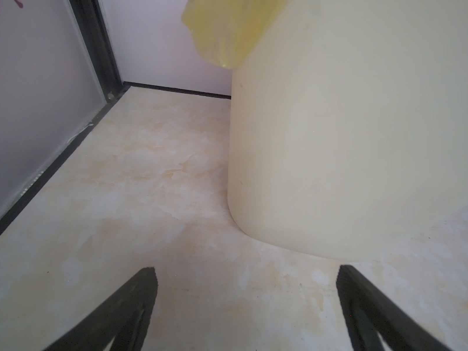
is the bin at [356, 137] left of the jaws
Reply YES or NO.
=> NO
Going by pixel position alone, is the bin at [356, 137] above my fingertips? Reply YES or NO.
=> YES
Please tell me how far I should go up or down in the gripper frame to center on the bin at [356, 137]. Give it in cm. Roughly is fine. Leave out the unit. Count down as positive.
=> -5
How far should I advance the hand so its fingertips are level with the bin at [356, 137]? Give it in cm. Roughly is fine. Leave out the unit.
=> 4
